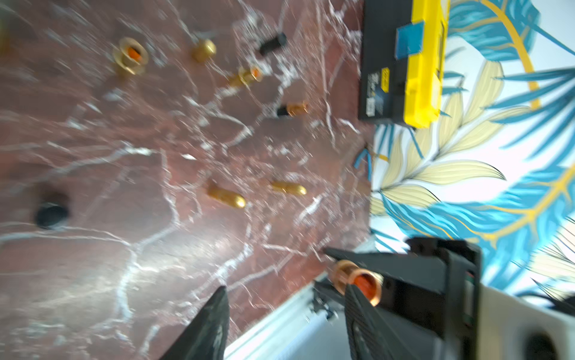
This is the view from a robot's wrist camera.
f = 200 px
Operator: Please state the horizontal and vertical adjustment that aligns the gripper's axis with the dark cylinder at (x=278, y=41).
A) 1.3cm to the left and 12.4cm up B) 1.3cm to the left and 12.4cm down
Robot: A) 1.3cm to the left and 12.4cm up
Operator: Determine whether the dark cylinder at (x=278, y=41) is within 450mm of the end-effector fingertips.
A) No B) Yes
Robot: B) Yes
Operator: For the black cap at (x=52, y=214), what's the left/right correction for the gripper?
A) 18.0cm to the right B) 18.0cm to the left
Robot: B) 18.0cm to the left
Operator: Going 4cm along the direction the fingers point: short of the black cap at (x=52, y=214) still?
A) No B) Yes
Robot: B) Yes
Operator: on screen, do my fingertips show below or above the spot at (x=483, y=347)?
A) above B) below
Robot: A) above
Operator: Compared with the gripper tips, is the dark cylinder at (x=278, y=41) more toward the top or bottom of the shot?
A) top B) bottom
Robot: A) top
